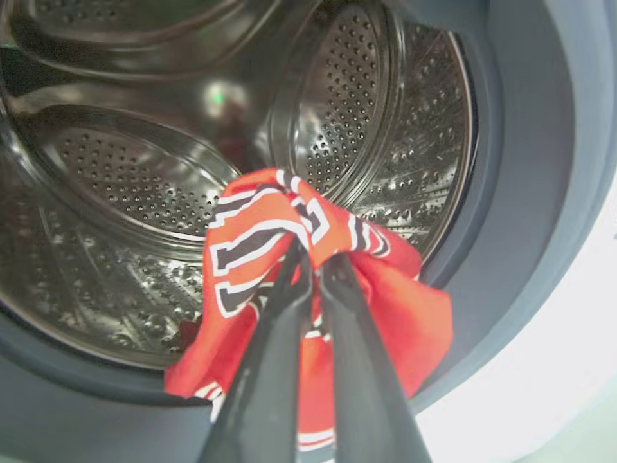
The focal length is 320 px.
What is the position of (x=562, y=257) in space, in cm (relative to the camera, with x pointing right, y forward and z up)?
(13.9, 16.5, -1.5)

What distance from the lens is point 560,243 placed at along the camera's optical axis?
0.541ft

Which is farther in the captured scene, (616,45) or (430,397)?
(430,397)

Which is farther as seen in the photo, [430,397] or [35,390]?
[430,397]

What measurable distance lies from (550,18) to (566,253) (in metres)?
0.118

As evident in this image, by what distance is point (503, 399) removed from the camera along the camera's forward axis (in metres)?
0.257

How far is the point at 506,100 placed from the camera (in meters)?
0.170

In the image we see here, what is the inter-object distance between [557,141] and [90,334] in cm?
30.8

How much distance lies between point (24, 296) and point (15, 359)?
44 millimetres

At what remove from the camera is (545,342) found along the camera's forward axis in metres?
0.214

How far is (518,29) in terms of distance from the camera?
125 millimetres

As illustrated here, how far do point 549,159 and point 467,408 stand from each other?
0.683 ft

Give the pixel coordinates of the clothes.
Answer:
(274, 218)

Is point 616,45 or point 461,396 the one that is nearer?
point 616,45

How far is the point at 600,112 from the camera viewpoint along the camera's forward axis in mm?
115

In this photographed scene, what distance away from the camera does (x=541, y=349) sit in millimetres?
219

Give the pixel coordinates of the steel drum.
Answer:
(126, 167)

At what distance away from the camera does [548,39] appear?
115mm

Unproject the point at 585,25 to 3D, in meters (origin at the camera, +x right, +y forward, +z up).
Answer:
(0.093, 0.096, 0.069)
